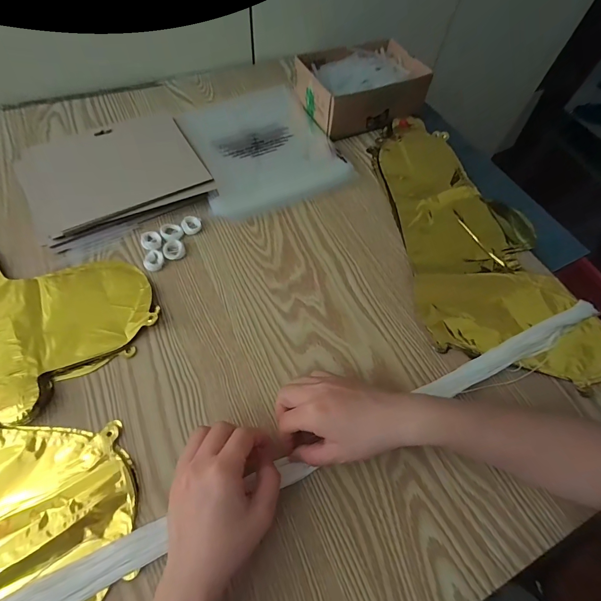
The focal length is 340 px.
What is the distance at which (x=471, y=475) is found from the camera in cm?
31.6

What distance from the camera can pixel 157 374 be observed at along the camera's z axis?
34.4 cm

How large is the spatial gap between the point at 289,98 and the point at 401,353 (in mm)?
462

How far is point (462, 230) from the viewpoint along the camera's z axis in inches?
18.32

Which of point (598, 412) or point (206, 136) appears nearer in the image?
point (598, 412)

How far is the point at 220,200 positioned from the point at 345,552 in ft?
1.383

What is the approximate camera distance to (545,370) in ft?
1.211

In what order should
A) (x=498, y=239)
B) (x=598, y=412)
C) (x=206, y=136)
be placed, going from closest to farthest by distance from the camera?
(x=598, y=412)
(x=498, y=239)
(x=206, y=136)

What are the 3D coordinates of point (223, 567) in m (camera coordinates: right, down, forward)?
(-0.050, 0.173, 0.218)

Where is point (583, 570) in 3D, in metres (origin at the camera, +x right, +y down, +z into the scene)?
(0.519, 0.497, 0.617)

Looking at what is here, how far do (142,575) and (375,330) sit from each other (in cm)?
30.3

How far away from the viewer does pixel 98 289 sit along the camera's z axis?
383mm

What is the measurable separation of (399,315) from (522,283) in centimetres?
16.9

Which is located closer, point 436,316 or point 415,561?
point 415,561

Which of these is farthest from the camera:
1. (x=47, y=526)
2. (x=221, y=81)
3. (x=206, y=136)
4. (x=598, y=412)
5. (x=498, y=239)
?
(x=221, y=81)

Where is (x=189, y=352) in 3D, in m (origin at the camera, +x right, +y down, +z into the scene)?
(-0.118, 0.055, 0.358)

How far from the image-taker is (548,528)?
0.299 m

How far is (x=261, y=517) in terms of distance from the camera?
242 mm

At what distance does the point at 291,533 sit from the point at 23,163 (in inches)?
22.77

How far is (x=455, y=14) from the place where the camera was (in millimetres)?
754

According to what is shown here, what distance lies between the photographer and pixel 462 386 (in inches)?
13.58

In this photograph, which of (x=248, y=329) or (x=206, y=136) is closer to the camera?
(x=248, y=329)

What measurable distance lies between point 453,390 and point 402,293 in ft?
0.410
